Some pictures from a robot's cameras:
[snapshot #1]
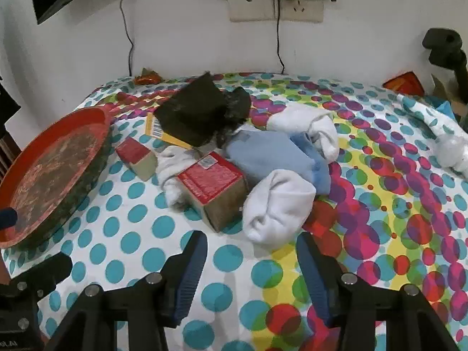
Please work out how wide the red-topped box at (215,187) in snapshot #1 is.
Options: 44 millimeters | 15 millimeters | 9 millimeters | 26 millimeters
44 millimeters

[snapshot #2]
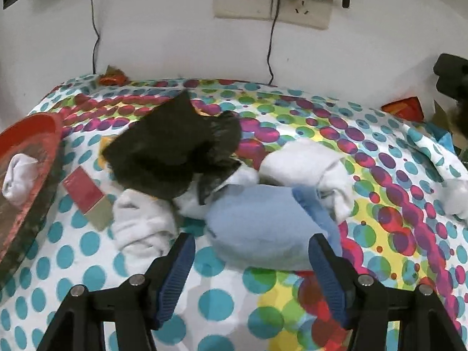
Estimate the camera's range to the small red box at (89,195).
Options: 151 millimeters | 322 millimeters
151 millimeters

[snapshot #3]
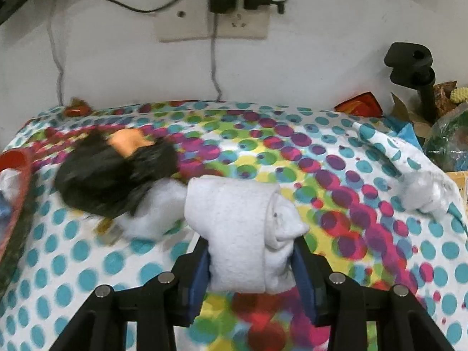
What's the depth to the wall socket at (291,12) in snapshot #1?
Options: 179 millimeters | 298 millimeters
298 millimeters

